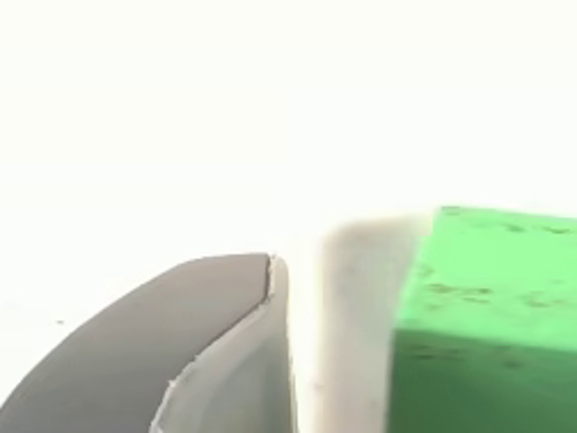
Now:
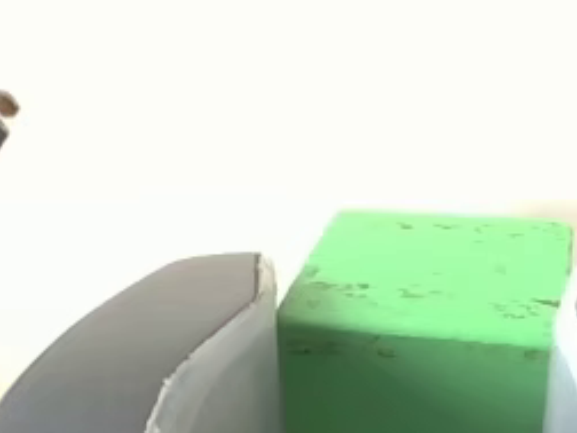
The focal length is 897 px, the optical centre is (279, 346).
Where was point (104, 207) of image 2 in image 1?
out of view
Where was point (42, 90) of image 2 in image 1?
out of view
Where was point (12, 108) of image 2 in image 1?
out of view
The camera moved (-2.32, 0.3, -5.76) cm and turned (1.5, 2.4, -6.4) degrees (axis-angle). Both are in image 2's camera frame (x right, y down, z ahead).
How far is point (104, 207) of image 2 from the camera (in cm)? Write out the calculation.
Match in image 1: out of view, so can't triangulate
Depth: about 23.8 cm
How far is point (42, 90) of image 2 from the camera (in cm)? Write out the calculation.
Match in image 1: out of view, so can't triangulate
Depth: about 22.7 cm
